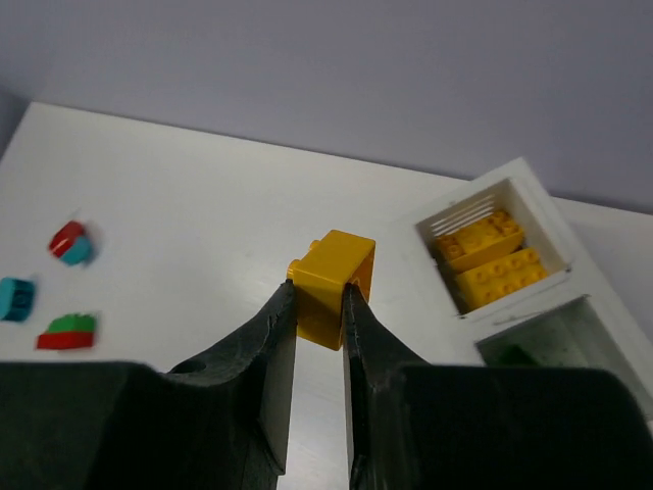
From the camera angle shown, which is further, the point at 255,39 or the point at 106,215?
the point at 106,215

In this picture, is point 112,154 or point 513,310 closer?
point 513,310

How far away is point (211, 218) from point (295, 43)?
0.273m

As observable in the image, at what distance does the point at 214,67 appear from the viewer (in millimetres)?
396

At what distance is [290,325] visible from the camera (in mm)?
102

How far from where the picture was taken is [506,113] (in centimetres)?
30.7

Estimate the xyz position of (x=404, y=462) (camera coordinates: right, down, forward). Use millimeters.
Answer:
(5, 17, 30)

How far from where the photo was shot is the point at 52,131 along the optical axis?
0.687m

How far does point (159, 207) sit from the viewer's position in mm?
556

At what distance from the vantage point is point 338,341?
0.298ft

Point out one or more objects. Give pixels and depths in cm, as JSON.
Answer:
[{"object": "white bin", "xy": [534, 209], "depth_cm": 26.9}]

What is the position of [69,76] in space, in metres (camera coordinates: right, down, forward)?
(-0.371, -0.234, 0.555)

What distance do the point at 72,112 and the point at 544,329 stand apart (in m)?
0.777

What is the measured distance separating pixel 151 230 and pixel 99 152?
0.632ft

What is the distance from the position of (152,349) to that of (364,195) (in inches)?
12.70

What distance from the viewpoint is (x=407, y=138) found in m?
0.394

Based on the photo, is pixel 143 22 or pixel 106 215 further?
pixel 106 215

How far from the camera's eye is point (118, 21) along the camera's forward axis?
37.5 centimetres
